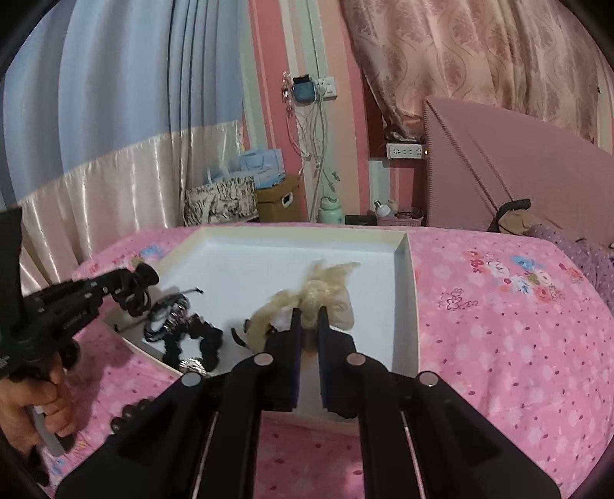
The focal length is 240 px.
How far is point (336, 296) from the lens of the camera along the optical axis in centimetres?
12.3

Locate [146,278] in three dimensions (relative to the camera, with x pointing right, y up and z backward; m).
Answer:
(-0.167, -0.026, -0.202)

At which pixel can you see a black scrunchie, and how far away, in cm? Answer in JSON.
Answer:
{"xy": [206, 341], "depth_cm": 19.8}

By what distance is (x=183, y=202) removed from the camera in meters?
0.676

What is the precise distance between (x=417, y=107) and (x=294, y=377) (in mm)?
1011

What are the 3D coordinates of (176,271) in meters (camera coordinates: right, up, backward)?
(-0.204, -0.029, -0.326)

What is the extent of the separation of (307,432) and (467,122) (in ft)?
3.220

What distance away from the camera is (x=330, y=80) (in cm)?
75.2

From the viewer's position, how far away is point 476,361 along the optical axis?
14.6 cm

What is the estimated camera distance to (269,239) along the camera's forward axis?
0.353m

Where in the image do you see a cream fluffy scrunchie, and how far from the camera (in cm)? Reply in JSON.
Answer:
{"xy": [326, 295], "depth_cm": 11.9}

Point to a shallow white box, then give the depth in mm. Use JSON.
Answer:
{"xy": [410, 277], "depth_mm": 222}

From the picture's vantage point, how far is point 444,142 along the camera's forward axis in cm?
68.2

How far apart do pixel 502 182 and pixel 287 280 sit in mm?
909

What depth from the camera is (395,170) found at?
2.932ft

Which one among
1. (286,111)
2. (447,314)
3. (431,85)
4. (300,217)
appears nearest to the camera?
(447,314)

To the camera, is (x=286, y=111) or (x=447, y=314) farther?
(x=286, y=111)

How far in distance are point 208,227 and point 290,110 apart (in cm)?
75.0

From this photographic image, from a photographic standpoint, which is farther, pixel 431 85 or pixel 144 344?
pixel 431 85

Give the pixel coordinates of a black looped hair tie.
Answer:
[134, 301]

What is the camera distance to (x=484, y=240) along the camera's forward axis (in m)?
0.295
